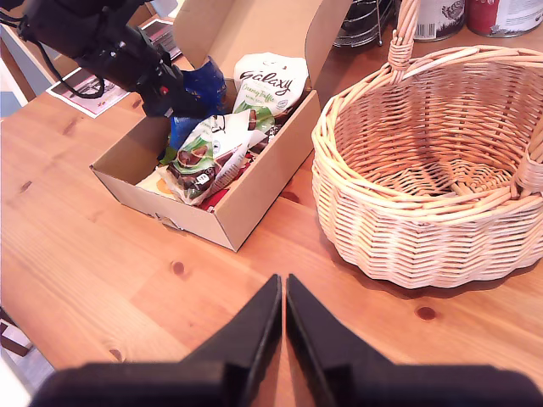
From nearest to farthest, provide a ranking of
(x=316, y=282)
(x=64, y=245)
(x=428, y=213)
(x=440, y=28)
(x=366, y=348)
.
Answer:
(x=366, y=348) → (x=428, y=213) → (x=316, y=282) → (x=64, y=245) → (x=440, y=28)

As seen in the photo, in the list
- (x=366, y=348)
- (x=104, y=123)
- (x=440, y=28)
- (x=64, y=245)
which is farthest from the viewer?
(x=104, y=123)

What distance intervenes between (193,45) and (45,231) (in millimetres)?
317

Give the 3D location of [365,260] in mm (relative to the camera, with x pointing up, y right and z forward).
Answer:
(-45, 71, 310)

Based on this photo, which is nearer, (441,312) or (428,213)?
(428,213)

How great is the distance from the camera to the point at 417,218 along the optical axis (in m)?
0.240

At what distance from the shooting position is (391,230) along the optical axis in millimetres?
264

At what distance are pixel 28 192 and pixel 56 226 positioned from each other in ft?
0.376

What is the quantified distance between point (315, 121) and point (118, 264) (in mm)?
284

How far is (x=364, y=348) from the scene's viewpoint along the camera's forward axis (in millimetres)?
84

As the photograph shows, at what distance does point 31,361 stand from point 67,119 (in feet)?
2.754

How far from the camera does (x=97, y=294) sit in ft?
1.364

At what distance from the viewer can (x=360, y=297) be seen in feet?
1.117

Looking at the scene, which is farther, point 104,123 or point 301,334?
point 104,123

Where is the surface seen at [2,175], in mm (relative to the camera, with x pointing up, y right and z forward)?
(49, -447, 625)

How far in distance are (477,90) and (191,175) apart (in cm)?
29.1

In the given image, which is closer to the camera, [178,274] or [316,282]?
[316,282]

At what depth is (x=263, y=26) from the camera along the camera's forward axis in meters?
0.520

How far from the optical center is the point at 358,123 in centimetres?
36.5

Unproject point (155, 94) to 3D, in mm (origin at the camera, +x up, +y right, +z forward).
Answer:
(119, -130, 414)

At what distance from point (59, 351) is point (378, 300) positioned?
1.024ft

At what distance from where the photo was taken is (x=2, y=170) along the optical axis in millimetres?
635

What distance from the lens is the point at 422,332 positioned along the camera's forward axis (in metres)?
0.308
